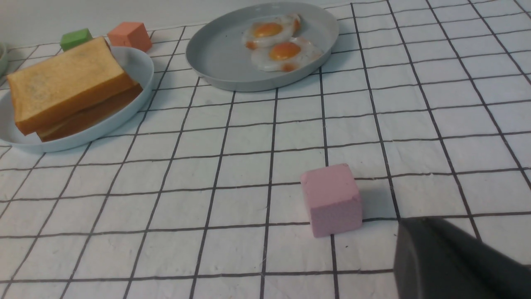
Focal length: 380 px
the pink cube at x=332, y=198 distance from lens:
9.7 in
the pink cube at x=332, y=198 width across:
1.4 in
